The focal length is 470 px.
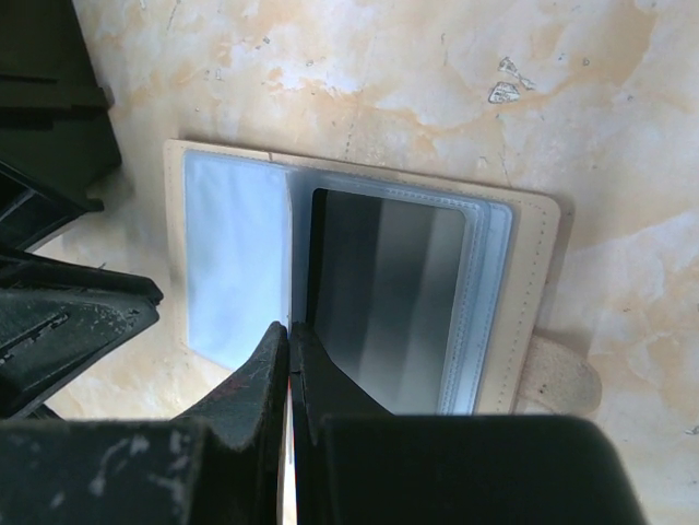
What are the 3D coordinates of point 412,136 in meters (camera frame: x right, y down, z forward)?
(0.019, -0.040, 0.151)

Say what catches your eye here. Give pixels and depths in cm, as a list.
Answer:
- dark grey rectangle (390, 295): 15.6 cm

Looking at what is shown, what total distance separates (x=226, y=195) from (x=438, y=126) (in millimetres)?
88

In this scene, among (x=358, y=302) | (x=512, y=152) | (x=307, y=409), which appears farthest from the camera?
(x=358, y=302)

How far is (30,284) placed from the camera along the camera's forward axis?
176 mm

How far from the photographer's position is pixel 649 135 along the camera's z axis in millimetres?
120

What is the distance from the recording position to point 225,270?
7.88 inches

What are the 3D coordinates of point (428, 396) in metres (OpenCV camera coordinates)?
(0.025, 0.044, 0.157)

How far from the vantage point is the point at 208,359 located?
0.22 m

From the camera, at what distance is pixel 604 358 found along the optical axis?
136 mm

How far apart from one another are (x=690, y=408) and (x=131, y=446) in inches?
5.61

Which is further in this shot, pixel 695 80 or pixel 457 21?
pixel 457 21

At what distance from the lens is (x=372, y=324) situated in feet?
0.53

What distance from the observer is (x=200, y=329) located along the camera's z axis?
219 millimetres

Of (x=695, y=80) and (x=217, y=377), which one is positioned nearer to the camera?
(x=695, y=80)

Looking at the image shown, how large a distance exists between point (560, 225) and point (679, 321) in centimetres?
3.6

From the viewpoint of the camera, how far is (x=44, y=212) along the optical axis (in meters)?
0.22

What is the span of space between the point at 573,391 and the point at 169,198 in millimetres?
181
